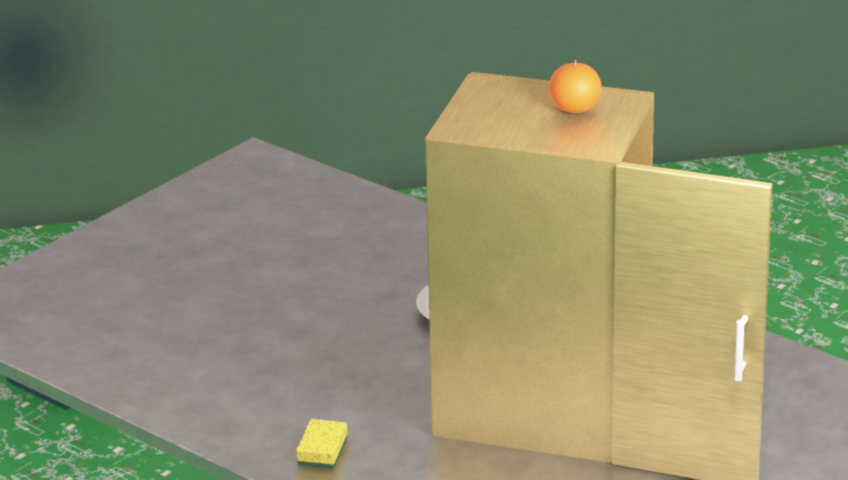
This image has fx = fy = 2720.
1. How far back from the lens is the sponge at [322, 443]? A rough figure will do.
435 cm.
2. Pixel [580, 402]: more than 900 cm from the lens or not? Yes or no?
No.
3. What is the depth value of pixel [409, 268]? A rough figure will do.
490 cm.
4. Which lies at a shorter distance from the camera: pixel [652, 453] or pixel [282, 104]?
Pixel [652, 453].
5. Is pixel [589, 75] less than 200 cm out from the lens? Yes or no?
No.
